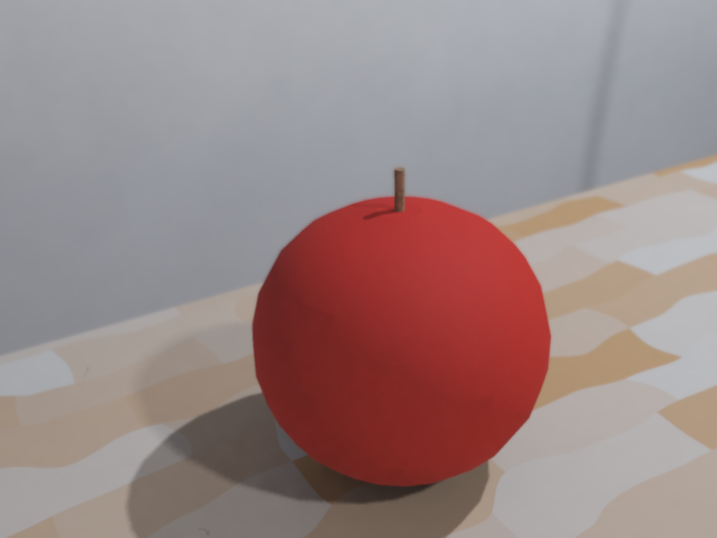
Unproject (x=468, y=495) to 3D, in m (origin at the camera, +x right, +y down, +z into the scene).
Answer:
(0.028, 0.057, 0.200)

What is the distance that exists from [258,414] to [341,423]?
0.066 m

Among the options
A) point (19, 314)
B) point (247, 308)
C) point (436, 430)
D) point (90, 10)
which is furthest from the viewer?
point (19, 314)

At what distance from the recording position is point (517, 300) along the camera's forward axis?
0.585ft

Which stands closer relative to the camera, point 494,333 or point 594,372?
point 494,333

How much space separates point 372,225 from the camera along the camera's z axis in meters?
0.183

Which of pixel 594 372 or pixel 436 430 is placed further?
pixel 594 372

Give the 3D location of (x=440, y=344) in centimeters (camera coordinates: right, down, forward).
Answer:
(1.7, 1.6, 16.7)

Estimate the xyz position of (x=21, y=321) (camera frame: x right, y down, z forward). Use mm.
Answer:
(-182, 29, 433)

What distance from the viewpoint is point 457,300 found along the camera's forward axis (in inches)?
6.70

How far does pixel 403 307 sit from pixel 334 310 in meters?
0.015

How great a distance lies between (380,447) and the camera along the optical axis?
174 millimetres

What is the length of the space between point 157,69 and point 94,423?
0.247 m

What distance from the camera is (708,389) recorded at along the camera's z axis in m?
0.240

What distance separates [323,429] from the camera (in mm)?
176

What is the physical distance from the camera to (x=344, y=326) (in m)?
0.170

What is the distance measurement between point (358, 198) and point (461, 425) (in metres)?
0.363

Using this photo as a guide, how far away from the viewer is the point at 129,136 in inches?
16.89

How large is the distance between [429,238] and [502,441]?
50 millimetres

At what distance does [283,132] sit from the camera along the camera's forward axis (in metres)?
0.478

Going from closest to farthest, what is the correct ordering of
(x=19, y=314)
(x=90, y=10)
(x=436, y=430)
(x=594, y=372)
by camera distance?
(x=436, y=430) → (x=594, y=372) → (x=90, y=10) → (x=19, y=314)
